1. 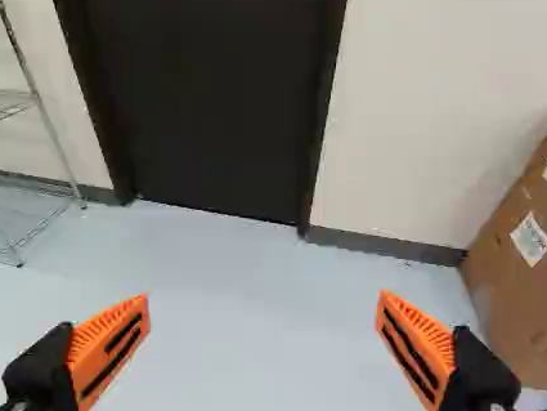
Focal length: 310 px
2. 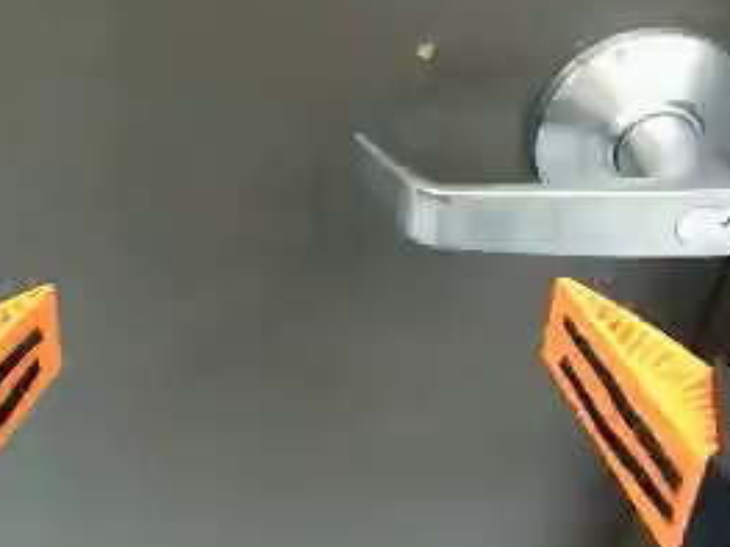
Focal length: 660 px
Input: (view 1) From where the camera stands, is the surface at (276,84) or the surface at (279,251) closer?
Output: surface at (276,84)
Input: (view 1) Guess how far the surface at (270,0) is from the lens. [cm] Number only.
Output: 99.6
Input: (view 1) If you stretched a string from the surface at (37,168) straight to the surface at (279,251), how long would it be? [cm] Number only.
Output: 127.7
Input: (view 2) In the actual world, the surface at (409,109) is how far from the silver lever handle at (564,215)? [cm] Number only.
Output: 8.1
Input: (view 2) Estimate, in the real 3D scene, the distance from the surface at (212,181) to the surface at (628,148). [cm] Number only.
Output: 16.9
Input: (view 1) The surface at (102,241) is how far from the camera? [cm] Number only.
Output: 128.6
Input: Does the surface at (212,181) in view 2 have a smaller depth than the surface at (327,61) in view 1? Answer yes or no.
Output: yes
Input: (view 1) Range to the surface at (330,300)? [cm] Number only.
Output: 113.2
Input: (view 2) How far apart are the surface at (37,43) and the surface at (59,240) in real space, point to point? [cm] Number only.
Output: 9.2
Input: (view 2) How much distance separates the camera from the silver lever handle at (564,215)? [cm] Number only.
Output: 22.7
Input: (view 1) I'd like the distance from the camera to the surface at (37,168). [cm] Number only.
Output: 148.2
